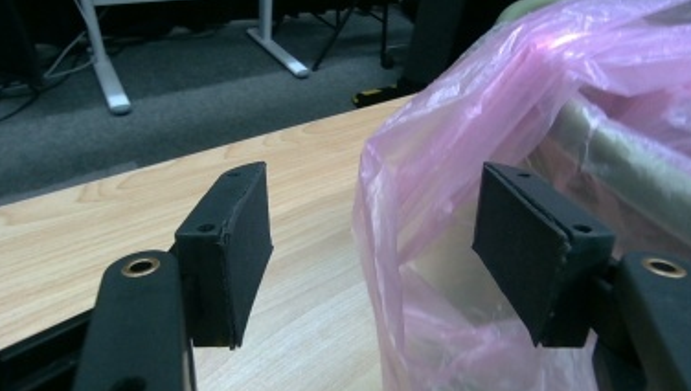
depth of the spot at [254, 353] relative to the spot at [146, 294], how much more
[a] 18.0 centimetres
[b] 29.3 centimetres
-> a
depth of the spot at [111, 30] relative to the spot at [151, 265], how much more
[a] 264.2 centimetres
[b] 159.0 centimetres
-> b
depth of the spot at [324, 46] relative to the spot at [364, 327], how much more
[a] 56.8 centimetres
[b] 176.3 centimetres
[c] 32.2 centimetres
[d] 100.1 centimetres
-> b
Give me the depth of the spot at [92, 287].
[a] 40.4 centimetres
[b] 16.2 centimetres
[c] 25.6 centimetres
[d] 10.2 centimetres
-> c
